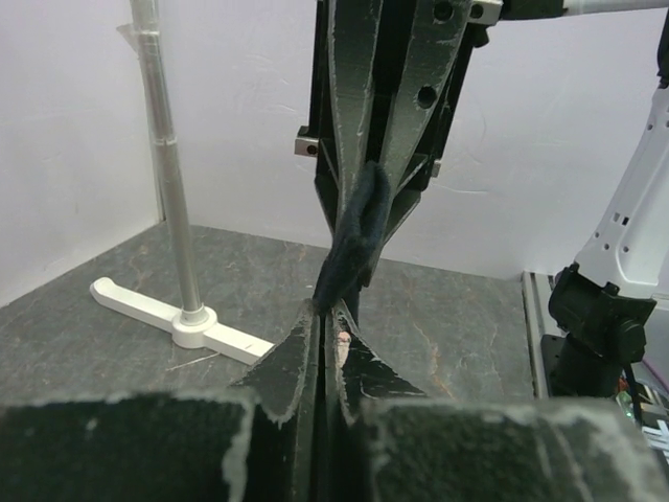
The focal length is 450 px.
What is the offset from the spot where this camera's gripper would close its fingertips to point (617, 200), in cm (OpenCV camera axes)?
(27.8, -6.8, 28.9)

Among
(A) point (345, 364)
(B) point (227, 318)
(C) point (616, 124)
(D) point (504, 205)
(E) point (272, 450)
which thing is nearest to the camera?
(E) point (272, 450)

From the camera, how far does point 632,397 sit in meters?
0.50

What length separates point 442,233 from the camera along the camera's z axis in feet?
2.68

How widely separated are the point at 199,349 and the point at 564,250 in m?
0.61

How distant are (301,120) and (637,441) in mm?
827

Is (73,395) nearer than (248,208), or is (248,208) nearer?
(73,395)

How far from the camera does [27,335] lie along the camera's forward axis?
22.37 inches

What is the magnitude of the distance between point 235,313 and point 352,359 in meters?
0.57

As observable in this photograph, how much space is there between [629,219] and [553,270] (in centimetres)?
38.5

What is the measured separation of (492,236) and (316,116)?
0.63 metres

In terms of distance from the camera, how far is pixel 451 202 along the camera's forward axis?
2.602 feet

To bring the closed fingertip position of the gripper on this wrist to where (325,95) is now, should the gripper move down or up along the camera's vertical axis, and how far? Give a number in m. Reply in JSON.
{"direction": "up", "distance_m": 0.095}

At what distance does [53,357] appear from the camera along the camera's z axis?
20.95 inches

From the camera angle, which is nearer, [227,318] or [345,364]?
[345,364]

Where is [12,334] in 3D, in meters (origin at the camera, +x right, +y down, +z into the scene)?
(-0.414, 0.107, 0.569)

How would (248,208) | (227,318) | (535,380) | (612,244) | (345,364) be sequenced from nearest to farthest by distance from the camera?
1. (345,364)
2. (612,244)
3. (535,380)
4. (227,318)
5. (248,208)

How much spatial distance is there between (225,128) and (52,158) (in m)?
0.30

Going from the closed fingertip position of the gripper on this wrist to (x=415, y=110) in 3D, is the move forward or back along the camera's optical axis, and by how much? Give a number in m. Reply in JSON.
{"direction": "forward", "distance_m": 0.039}

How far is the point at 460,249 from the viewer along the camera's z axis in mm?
819

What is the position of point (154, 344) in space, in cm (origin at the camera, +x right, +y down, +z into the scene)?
(-22.8, 11.8, 56.7)

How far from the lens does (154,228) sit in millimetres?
893

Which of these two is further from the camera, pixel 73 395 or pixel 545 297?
pixel 545 297

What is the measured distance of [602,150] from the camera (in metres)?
0.70

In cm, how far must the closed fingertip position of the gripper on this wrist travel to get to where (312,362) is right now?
5.7

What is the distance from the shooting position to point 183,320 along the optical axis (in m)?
0.57

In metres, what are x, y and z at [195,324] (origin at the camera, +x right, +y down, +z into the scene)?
(-0.174, 0.093, 0.565)
